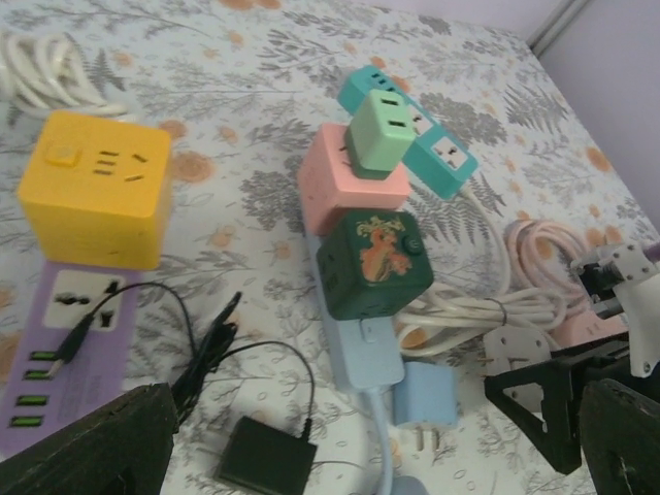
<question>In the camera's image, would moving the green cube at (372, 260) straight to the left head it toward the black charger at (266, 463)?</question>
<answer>yes</answer>
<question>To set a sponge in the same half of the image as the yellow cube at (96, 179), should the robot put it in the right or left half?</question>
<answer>left</answer>
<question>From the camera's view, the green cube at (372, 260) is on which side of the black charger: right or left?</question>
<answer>right</answer>
